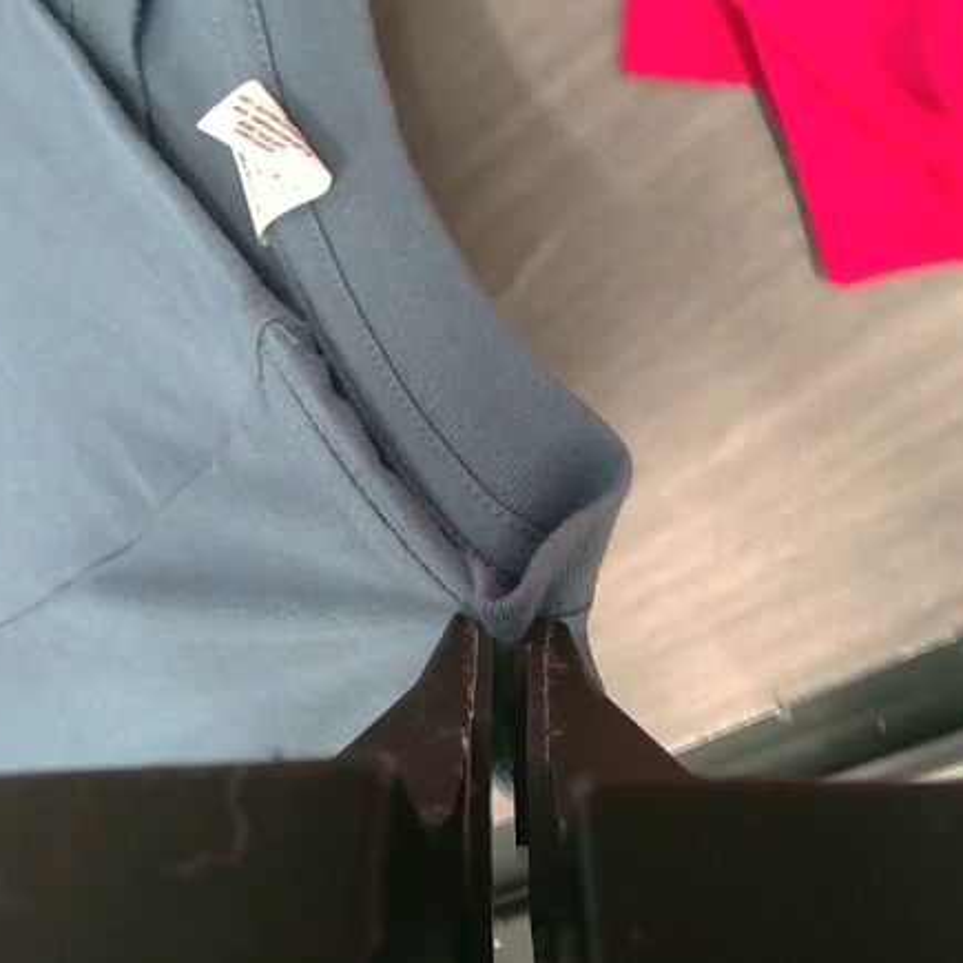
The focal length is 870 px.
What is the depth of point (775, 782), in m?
0.03
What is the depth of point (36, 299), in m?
0.24
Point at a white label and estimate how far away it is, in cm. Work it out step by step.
Pixel: (282, 175)
Endpoints: (220, 103), (295, 207)
Apparent size = sqrt((295 - 220)**2 + (207 - 103)**2) = 128 px
Physical size ~ 3.0 cm
Distance from the camera = focal length * physical size / apparent size = 870 * 3.0 / 128 = 20.4 cm
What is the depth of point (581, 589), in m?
0.15
